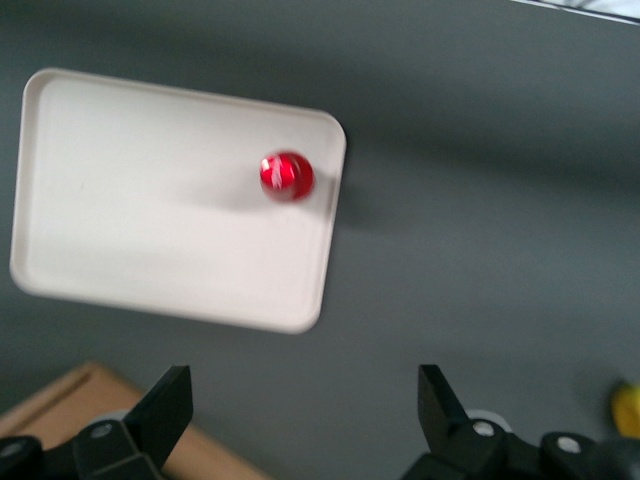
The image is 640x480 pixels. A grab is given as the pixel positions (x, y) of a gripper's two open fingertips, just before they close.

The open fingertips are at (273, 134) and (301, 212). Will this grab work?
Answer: Yes

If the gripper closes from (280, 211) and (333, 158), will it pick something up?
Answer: No

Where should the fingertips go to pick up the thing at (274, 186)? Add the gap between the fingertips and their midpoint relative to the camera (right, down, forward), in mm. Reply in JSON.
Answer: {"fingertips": [[260, 204], [311, 150]], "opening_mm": 64, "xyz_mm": [-33, -54, 331]}

